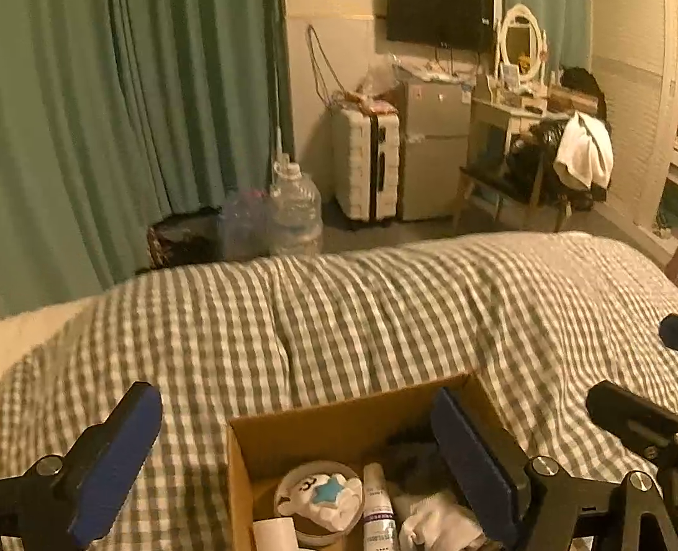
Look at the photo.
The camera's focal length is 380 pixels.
(1) What distance is the spot at (317, 499) from the camera at? Roughly is fine.
Solution: 11 inches
(2) At what distance from the camera does the spot at (97, 527) appear? Roughly is fine.
Solution: 2 inches
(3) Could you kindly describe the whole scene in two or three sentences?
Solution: An open cardboard box holding a white tube, a round container and some crumpled cloth sits in front of a checked bed cover, with dark gripper jaws on either side. Beyond the bed are green curtains, a large clear plastic bottle, a white suitcase and a small fridge. To the right of the fridge, there is a dressing table with an oval mirror and a chair with clothes piled on it.
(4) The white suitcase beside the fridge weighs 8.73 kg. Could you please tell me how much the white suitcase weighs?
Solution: The white suitcase weighs 8.73 kg.
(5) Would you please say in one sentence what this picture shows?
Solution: The picture shows open gripper jaws above a bed with a checked cover and an open cardboard box of small items, with a furnished room behind.
(6) Say which is more distant from the camera: the bunched white cloth at (435, 532) or the spot at (539, 370).
Solution: the spot at (539, 370)
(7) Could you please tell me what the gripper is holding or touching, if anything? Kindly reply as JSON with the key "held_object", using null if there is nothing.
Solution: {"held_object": null}
